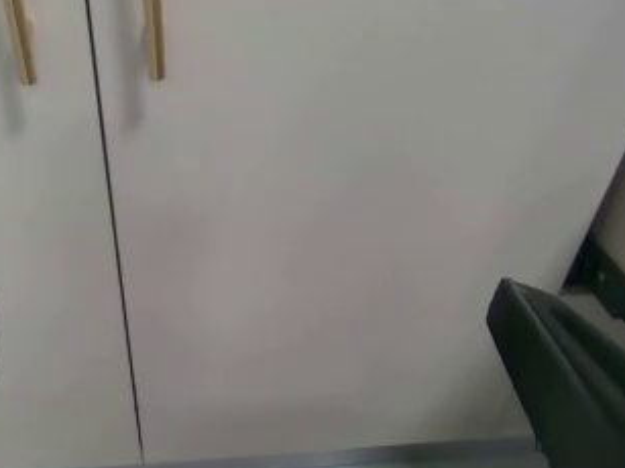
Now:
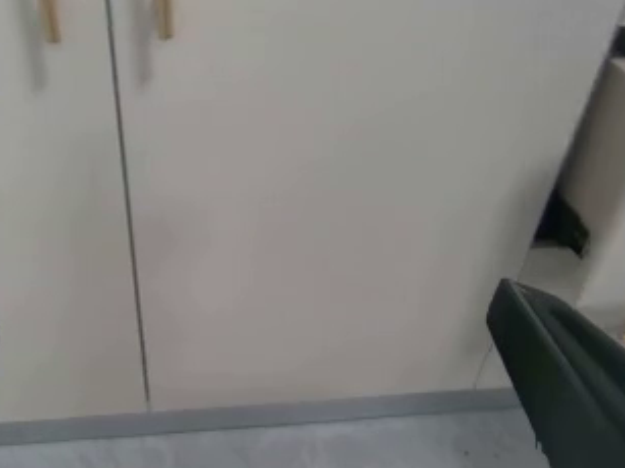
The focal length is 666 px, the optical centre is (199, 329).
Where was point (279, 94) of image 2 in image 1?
[287, 136]
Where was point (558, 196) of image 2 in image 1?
[594, 238]
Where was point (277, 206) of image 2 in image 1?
[284, 254]
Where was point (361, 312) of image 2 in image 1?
[374, 362]
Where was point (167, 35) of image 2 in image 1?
[160, 72]
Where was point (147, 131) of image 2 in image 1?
[138, 176]
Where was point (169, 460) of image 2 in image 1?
out of view
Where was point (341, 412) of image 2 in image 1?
[349, 457]
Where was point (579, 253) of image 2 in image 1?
[613, 311]
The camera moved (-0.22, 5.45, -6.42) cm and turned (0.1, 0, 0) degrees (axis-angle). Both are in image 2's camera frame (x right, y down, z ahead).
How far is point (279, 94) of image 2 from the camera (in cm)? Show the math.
Same point in image 1: (287, 136)
Lens distortion: small
Corrected for the turn = (287, 136) rotated by (-0.1, 0, 0) degrees = (287, 137)
Shift in y = 137 - 94 = 43 px
Pixels from centre = 137 - 329 = -192 px
Depth = (focal length · move down - pixels from centre · move ahead) / shift = (666 · 5.45 - (-192) · (-6.42)) / 43 = (3629.7 - 1232.64) / 43 = 2397.06 / 43 = 55.7 cm
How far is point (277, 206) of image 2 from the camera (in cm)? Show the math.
Same point in image 1: (284, 254)
Lens distortion: small
Corrected for the turn = (284, 254) rotated by (-0.1, 0, 0) degrees = (284, 255)
Shift in y = 255 - 206 = 49 px
Pixels from centre = 255 - 329 = -74 px
Depth = (focal length · move down - pixels from centre · move ahead) / shift = (666 · 5.45 - (-74) · (-6.42)) / 49 = (3629.7 - 475.08) / 49 = 3154.62 / 49 = 64.4 cm
